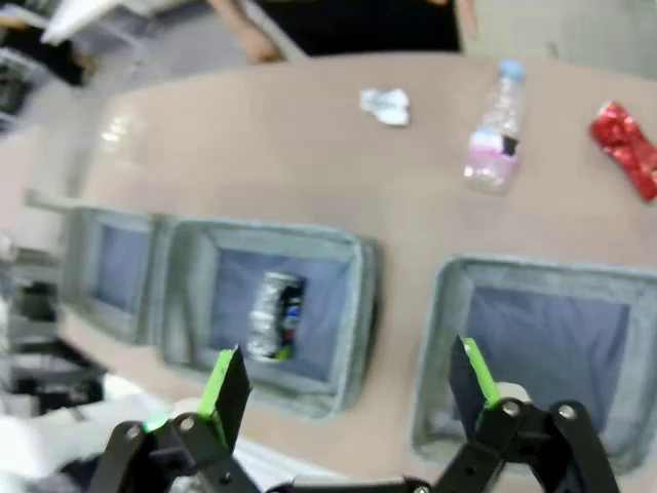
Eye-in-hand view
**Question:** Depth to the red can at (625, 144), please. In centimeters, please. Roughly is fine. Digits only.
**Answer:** 32

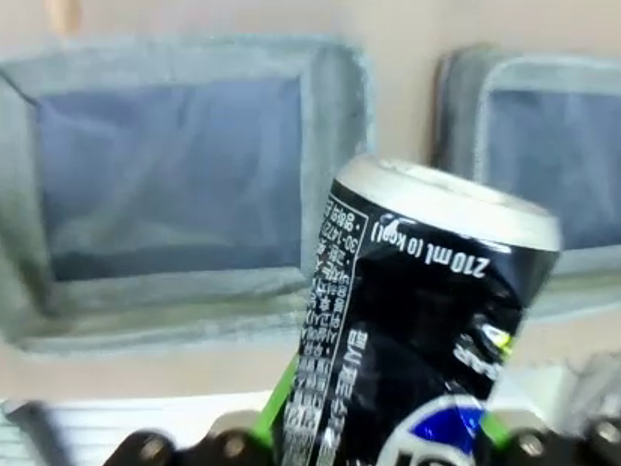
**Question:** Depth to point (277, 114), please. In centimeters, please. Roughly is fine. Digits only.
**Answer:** 42

